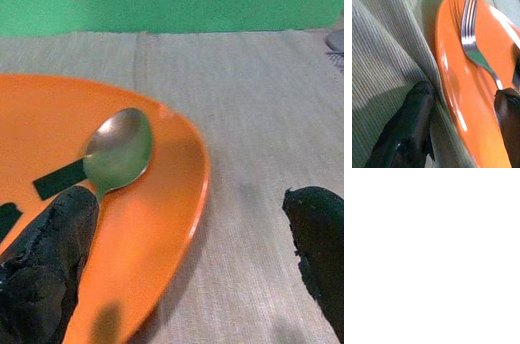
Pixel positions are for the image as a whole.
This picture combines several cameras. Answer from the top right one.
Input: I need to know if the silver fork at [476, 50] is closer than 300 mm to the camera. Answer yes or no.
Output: Yes.
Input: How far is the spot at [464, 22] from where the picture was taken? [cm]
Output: 15.2 cm.
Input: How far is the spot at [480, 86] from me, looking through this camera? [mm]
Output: 141 mm.
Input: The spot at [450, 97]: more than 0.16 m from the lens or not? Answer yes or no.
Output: No.
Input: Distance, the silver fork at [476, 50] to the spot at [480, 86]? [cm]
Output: 3.6 cm.
